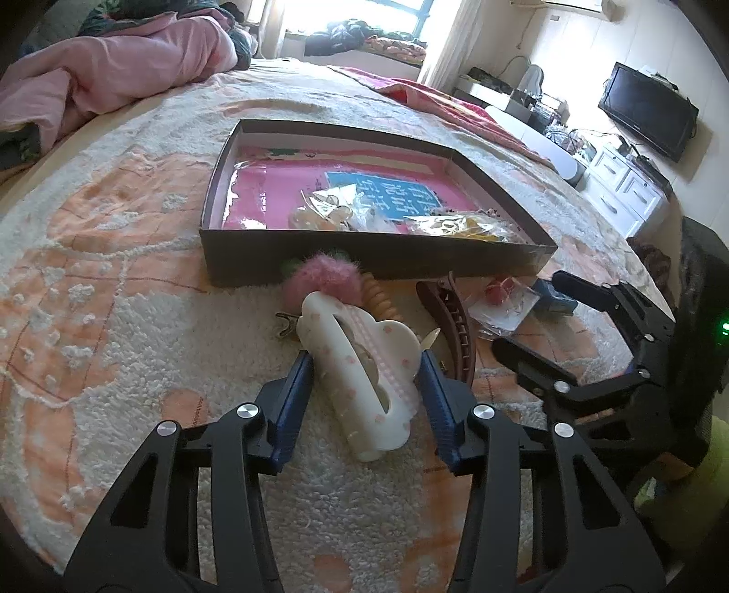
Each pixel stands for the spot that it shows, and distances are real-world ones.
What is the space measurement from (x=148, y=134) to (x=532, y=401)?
0.513 meters

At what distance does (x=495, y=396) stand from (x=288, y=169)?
266 millimetres

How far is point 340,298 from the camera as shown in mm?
126

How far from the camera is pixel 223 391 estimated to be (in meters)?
0.106

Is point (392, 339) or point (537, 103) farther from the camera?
point (537, 103)

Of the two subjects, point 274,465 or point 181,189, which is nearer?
point 274,465

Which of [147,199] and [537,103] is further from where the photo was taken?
[537,103]

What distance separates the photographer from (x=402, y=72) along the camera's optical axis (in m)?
2.162

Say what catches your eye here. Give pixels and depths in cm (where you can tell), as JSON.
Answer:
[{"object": "shallow dark box", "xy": [365, 265]}, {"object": "small blue box", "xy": [554, 299], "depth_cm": 19.2}, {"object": "television", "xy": [647, 110]}, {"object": "pink pompom", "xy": [326, 276], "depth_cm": 12.7}]

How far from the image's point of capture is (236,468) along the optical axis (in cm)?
5.1

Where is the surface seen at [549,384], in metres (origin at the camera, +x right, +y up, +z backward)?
(0.090, -0.045, -0.109)

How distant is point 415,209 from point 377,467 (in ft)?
0.742

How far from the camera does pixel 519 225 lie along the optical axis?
0.274 m

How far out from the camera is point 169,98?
1.232 feet

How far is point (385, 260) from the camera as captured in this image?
0.562ft

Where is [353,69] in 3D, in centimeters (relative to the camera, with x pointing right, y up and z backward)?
(-5.8, 122.3, -119.6)

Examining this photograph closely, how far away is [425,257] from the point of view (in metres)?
0.180

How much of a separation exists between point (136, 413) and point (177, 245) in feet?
0.371
